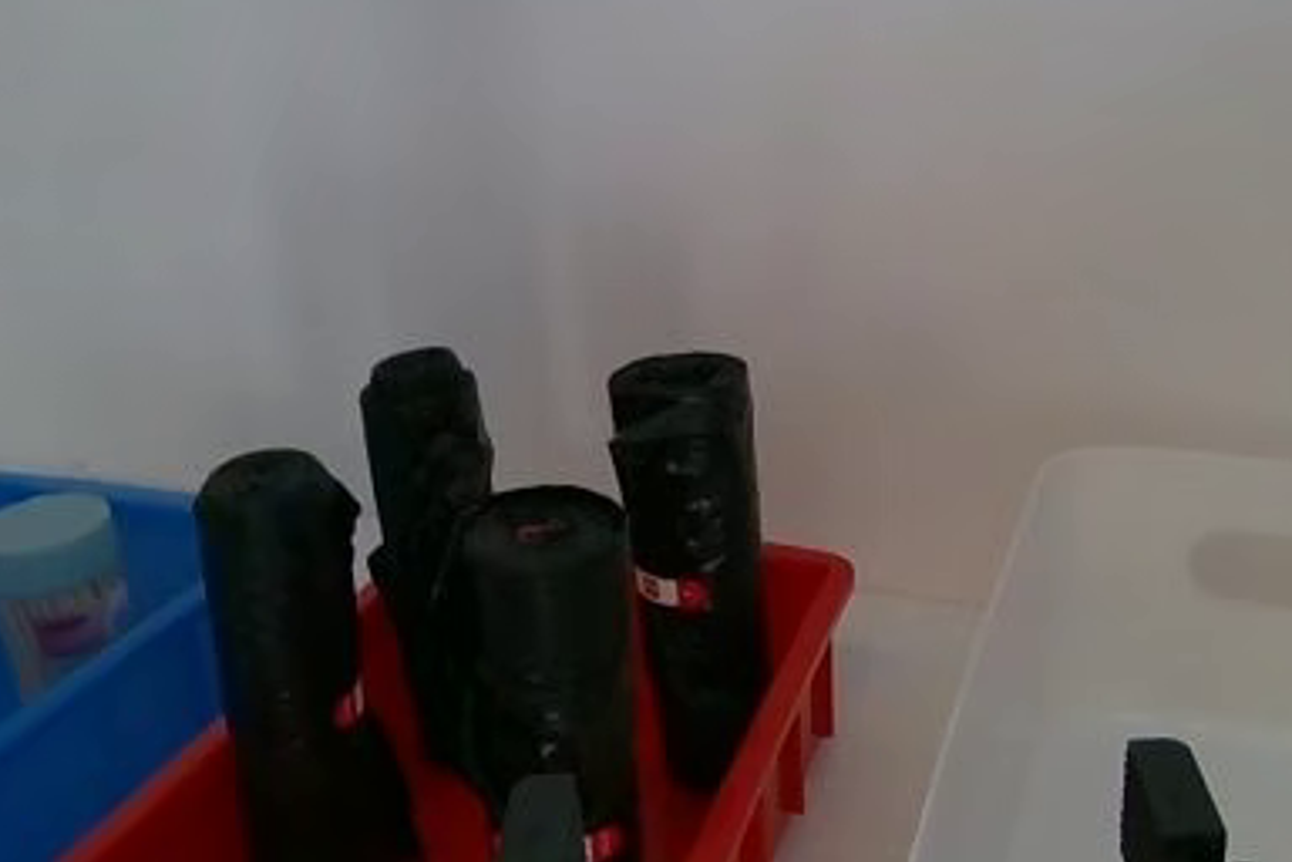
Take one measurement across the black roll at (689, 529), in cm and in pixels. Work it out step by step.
True size ≈ 15.8 cm
Edges: (677, 354), (709, 787)
Size in the image = √((709 - 677)² + (787 - 354)²) = 434 px
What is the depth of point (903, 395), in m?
0.587
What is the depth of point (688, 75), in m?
0.559
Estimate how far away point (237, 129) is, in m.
0.630
